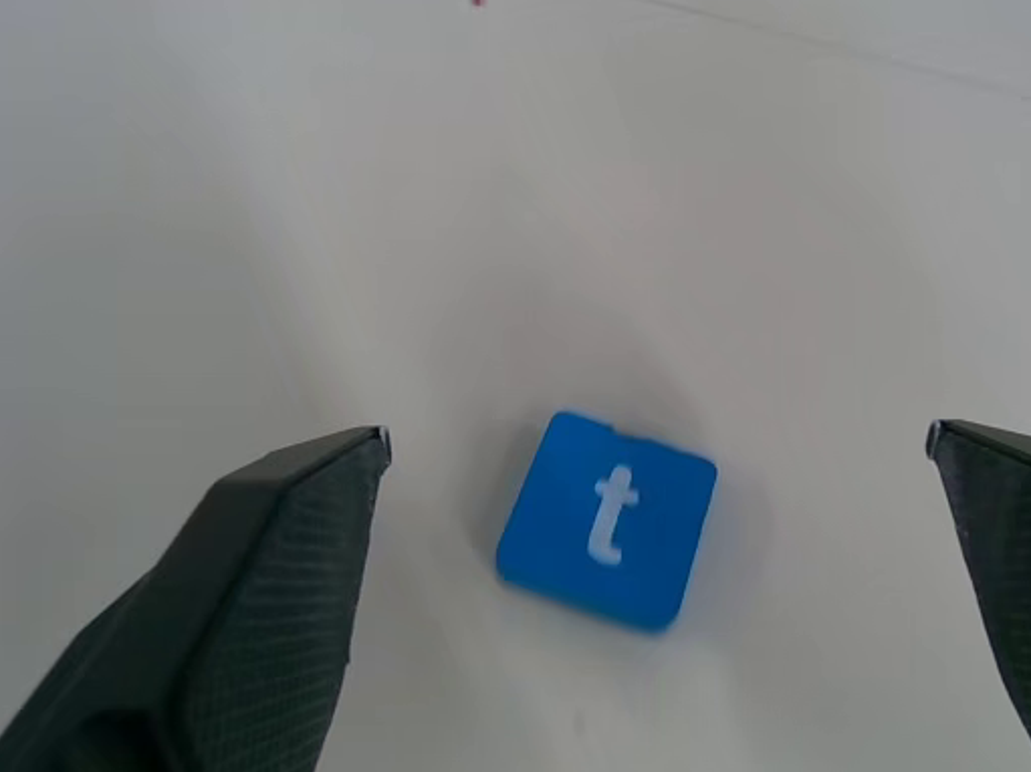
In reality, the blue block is 3 cm wide.
